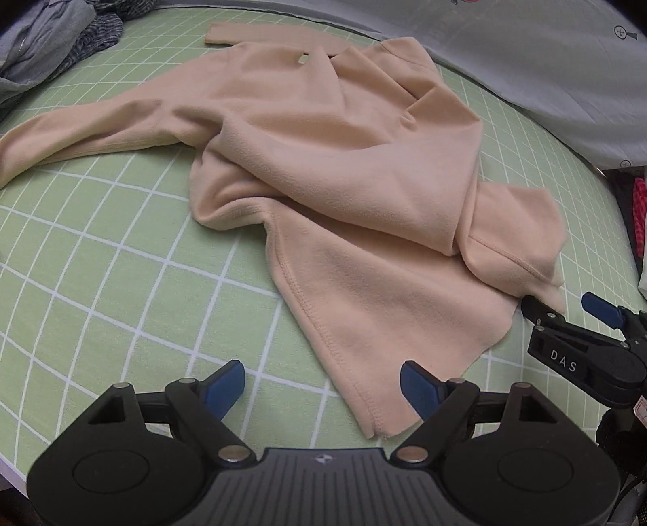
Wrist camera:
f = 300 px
distance camera the green grid mat located at <101, 283>
(in mm) Leave out the unit. 157
Taking the spot at <451, 301> as the reference, how far behind it is the spot at <567, 295> in depth, in mm? Leave out the unit. 57
Looking at this photo, what's the depth of the spot at <520, 209>, in mm? Leave out the unit. 209
What is the Euclidean distance between the spot at <567, 295> and the spot at <320, 234>, in mm? Leave out the unit. 274
